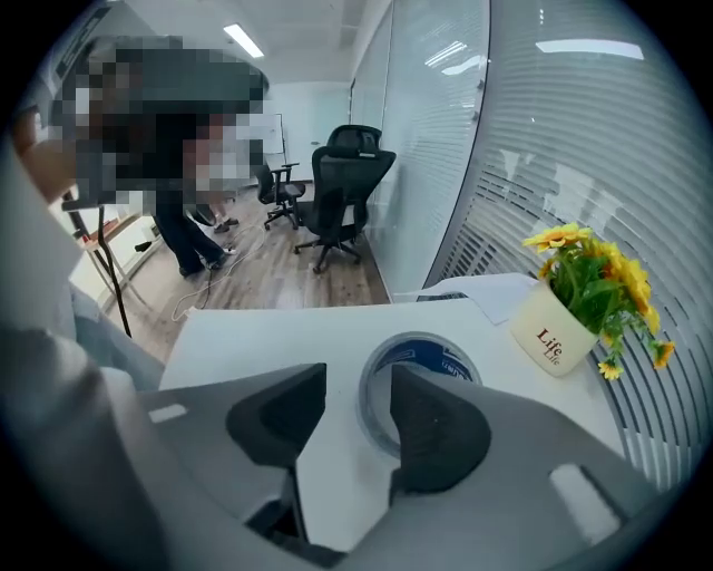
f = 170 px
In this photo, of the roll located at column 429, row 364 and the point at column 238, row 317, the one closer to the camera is the roll located at column 429, row 364.
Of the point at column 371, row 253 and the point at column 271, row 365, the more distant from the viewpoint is the point at column 371, row 253.
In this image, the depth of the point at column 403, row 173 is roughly 857 millimeters.
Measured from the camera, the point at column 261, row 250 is 1562 millimeters away.
